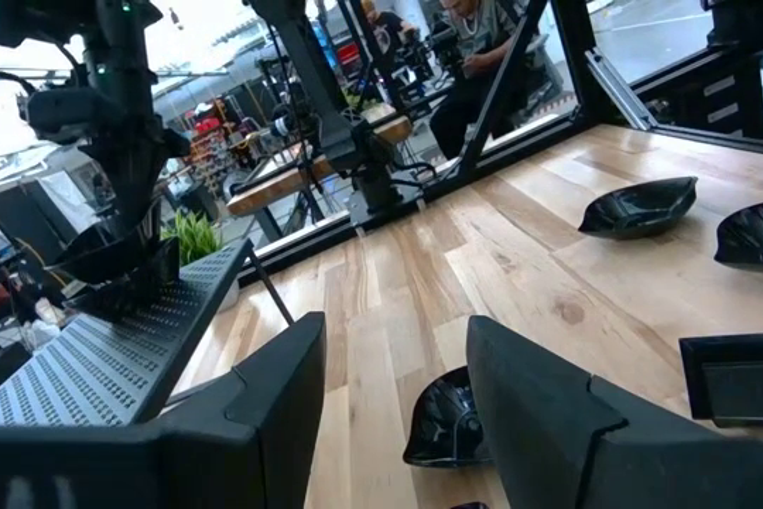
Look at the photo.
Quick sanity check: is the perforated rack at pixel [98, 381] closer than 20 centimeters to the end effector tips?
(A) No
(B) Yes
A
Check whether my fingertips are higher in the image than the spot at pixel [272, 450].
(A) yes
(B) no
A
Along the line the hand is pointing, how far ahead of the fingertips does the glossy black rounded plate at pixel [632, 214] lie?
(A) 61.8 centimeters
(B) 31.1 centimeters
B
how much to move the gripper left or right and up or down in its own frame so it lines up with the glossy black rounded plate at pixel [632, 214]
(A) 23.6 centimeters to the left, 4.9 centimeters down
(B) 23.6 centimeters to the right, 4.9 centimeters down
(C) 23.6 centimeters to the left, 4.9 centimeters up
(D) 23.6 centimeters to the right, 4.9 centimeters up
B
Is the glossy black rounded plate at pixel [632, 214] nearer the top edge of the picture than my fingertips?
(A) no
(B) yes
B
